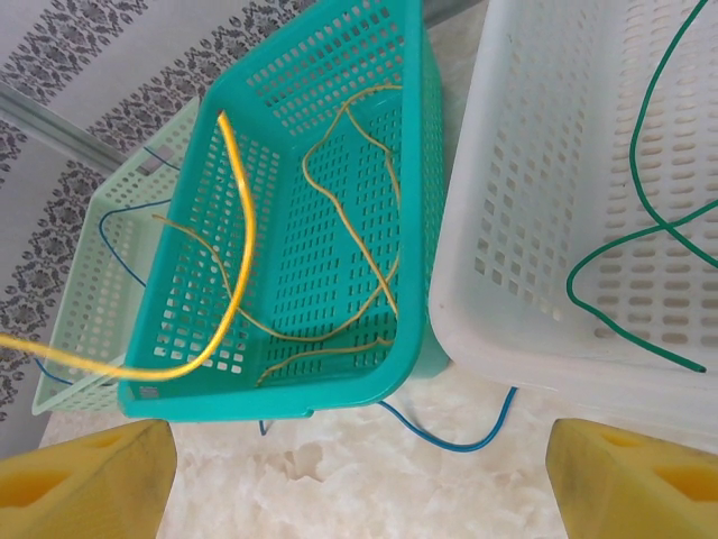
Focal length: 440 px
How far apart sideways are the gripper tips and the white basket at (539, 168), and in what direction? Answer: 10.0 centimetres to the right
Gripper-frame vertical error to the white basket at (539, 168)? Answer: 1.9 centimetres up
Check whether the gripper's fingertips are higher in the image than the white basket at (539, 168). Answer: no
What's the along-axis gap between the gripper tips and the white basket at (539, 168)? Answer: 17.7 centimetres
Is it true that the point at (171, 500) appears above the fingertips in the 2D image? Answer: no
